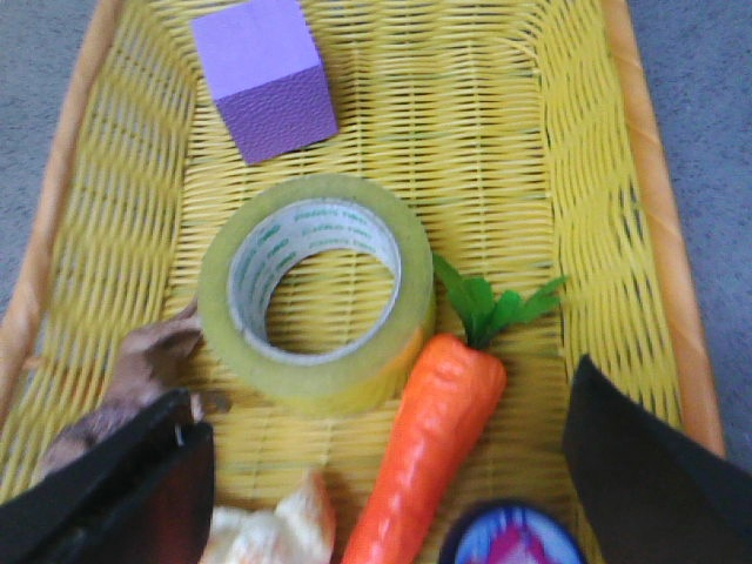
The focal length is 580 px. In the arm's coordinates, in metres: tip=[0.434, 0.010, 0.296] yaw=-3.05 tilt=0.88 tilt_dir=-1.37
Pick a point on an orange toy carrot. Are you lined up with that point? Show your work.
Orange toy carrot: pixel (429, 436)
Spot straight below the gripper: (433, 513)
Error right in the image ~ 0.002 m
Error up in the image ~ 0.028 m
Image right, in the arm's axes = (cos(yaw), sin(yaw)) = (cos(-3.05), sin(-3.05)) = (-0.996, -0.091)
Image up, in the arm's axes = (-sin(yaw), cos(yaw)) = (0.091, -0.996)
Move = error right * image right + error up * image up = 0.002 * (-0.996, -0.091) + 0.028 * (0.091, -0.996) = (0.001, -0.028) m
Target = tip + move = (0.434, 0.010) + (0.001, -0.028) = (0.435, -0.018) m
Length of the move = sqrt(0.001**2 + (-0.028)**2) = 0.028 m
Lined up (within 0.02 m)? 0.028 >= 0.02, so no
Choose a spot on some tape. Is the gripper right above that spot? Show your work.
Tape: pixel (315, 288)
Spot straight below the gripper: (433, 513)
Error right in the image ~ -0.060 m
Error up in the image ~ 0.121 m
Image right, in the arm's axes = (cos(yaw), sin(yaw)) = (cos(-3.05), sin(-3.05)) = (-0.996, -0.091)
Image up, in the arm's axes = (-sin(yaw), cos(yaw)) = (0.091, -0.996)
Move = error right * image right + error up * image up = -0.060 * (-0.996, -0.091) + 0.121 * (0.091, -0.996) = (0.071, -0.115) m
Target = tip + move = (0.434, 0.010) + (0.071, -0.115) = (0.505, -0.105) m
Length of the move = sqrt(0.071**2 + (-0.115)**2) = 0.135 m
Lined up (within 0.02 m)? 0.135 >= 0.02, so no
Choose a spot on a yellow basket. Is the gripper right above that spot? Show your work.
Yellow basket: pixel (593, 200)
Spot straight below the gripper: (433, 513)
Error right in the image ~ 0.087 m
Error up in the image ~ 0.137 m
Image right, in the arm's axes = (cos(yaw), sin(yaw)) = (cos(-3.05), sin(-3.05)) = (-0.996, -0.091)
Image up, in the arm's axes = (-sin(yaw), cos(yaw)) = (0.091, -0.996)
Move = error right * image right + error up * image up = 0.087 * (-0.996, -0.091) + 0.137 * (0.091, -0.996) = (-0.074, -0.144) m
Target = tip + move = (0.434, 0.010) + (-0.074, -0.144) = (0.360, -0.134) m
Length of the move = sqrt((-0.074)**2 + (-0.144)**2) = 0.162 m
Lined up (within 0.02 m)? 0.162 >= 0.02, so no
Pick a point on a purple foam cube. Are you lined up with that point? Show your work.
Purple foam cube: pixel (264, 80)
Spot straight below the gripper: (433, 513)
Error right in the image ~ -0.071 m
Error up in the image ~ 0.203 m
Image right, in the arm's axes = (cos(yaw), sin(yaw)) = (cos(-3.05), sin(-3.05)) = (-0.996, -0.091)
Image up, in the arm's axes = (-sin(yaw), cos(yaw)) = (0.091, -0.996)
Move = error right * image right + error up * image up = -0.071 * (-0.996, -0.091) + 0.203 * (0.091, -0.996) = (0.089, -0.196) m
Target = tip + move = (0.434, 0.010) + (0.089, -0.196) = (0.523, -0.186) m
Length of the move = sqrt(0.089**2 + (-0.196)**2) = 0.215 m
Lined up (within 0.02 m)? 0.215 >= 0.02, so no
